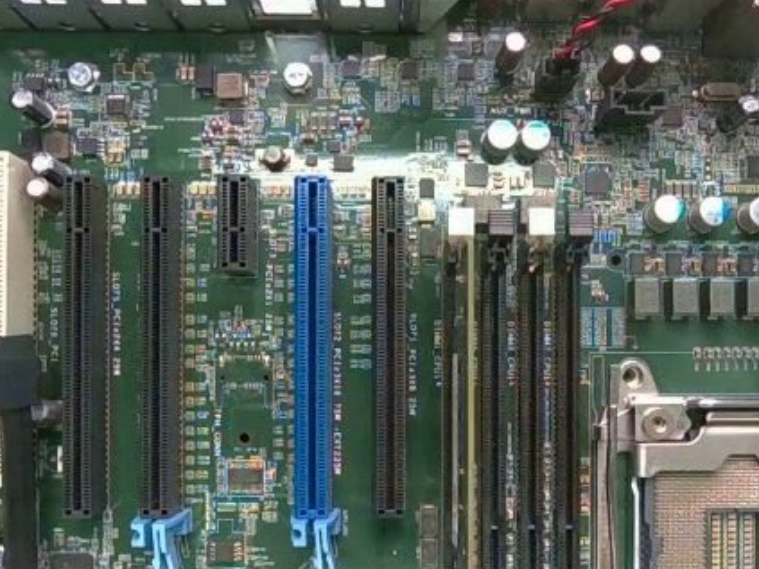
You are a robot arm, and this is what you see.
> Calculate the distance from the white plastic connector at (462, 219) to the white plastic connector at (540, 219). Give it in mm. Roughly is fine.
20 millimeters
